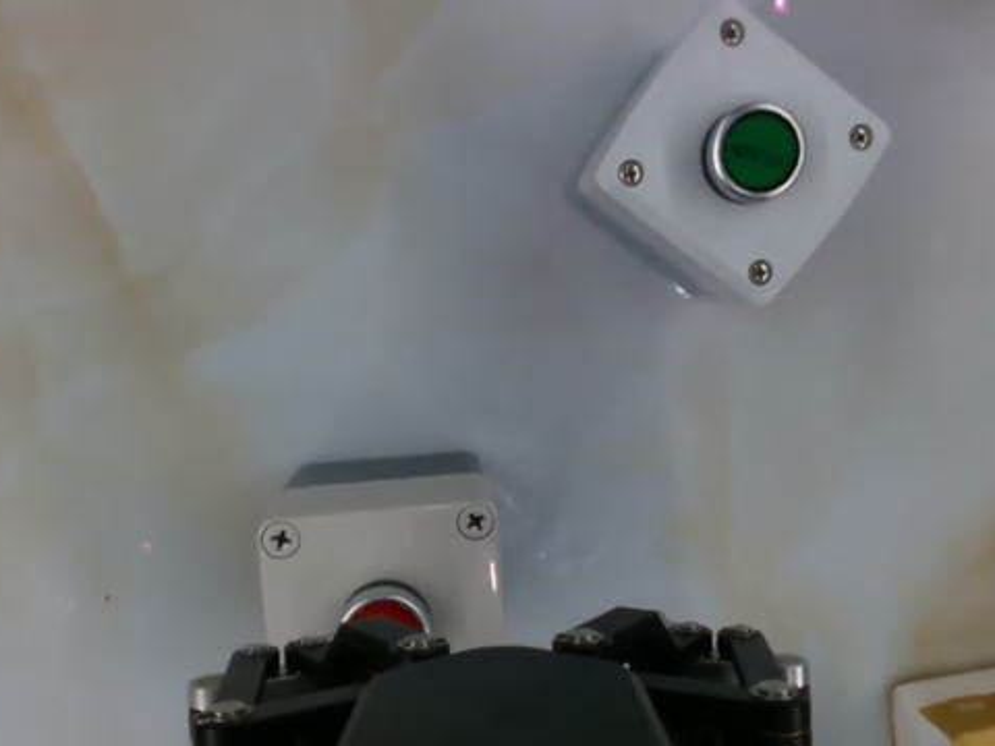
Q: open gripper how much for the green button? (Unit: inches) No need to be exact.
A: 1 inch
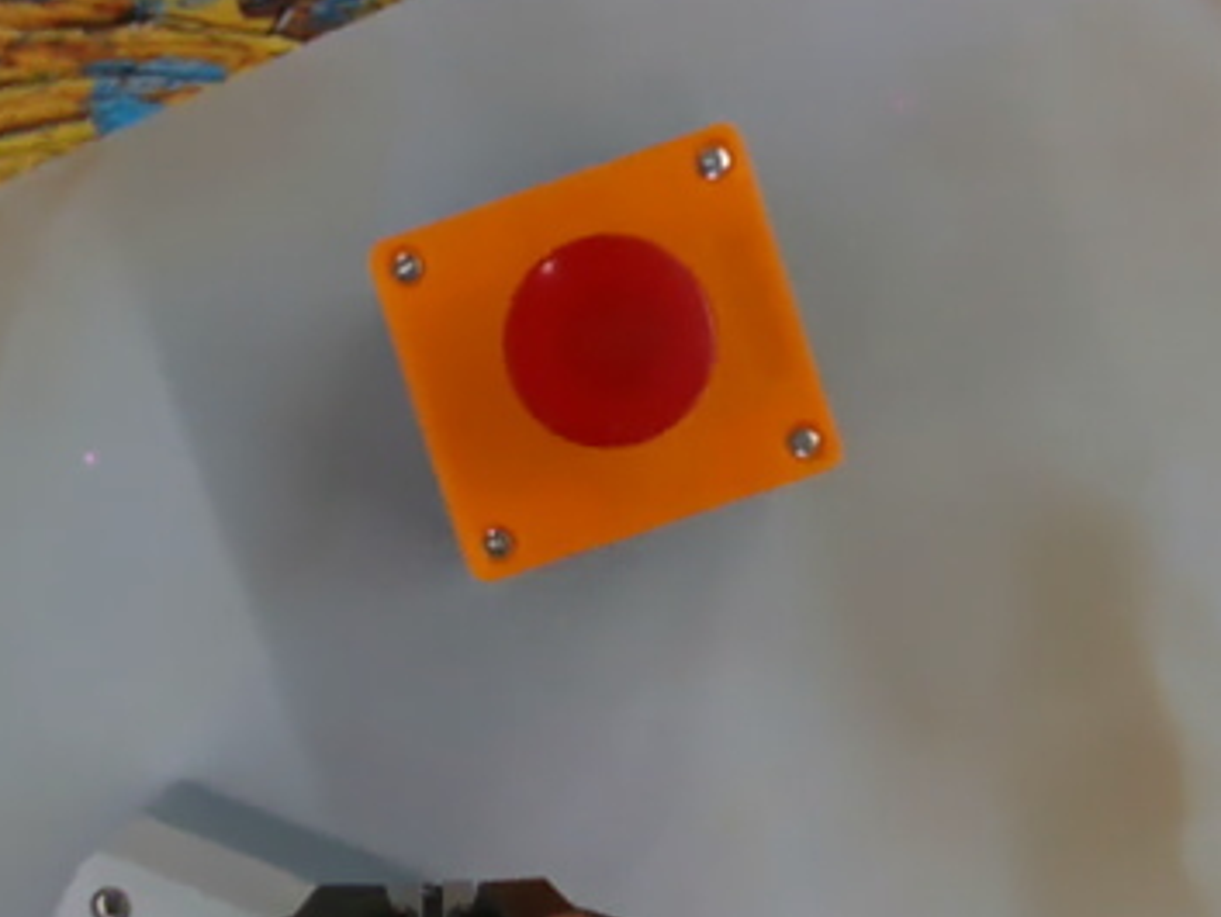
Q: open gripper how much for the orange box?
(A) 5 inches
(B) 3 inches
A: (B) 3 inches
